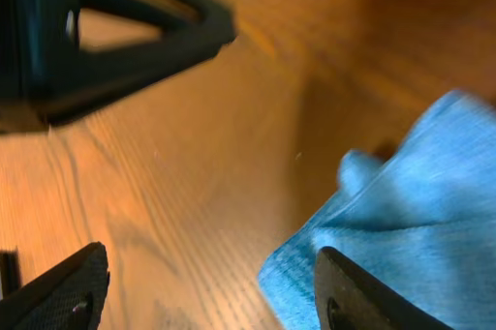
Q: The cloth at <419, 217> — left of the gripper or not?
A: no
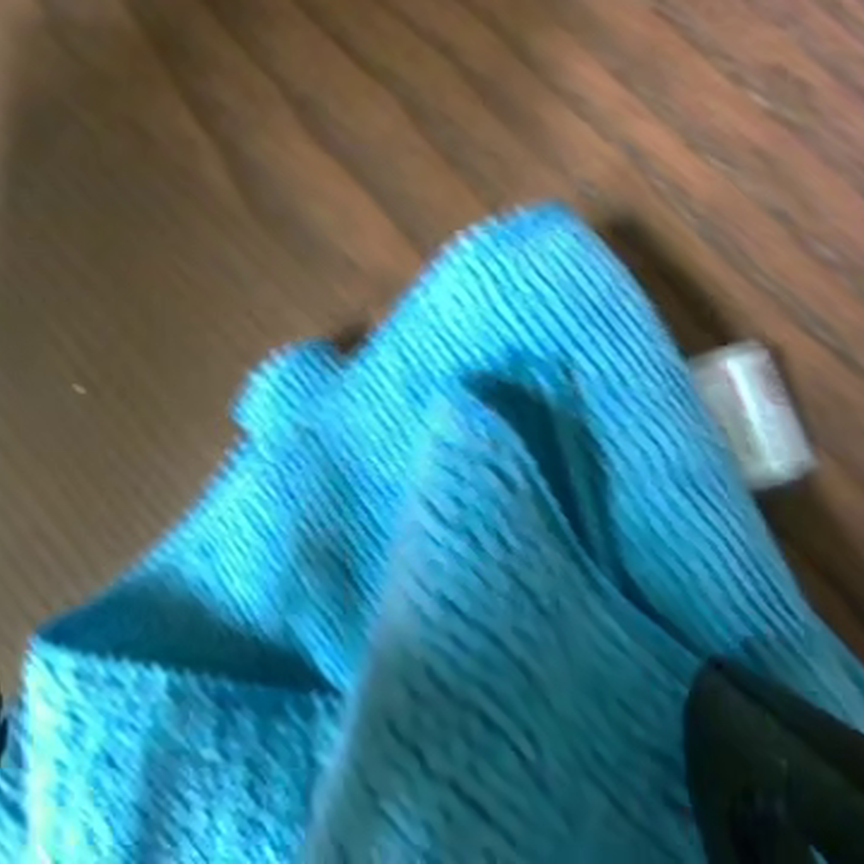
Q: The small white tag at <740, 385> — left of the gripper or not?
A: no
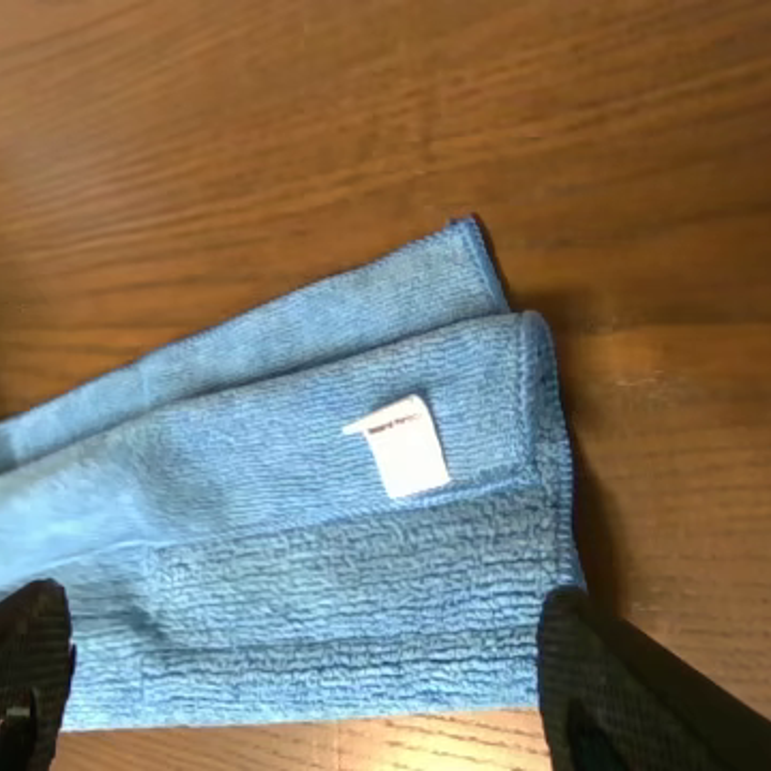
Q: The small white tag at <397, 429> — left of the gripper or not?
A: no
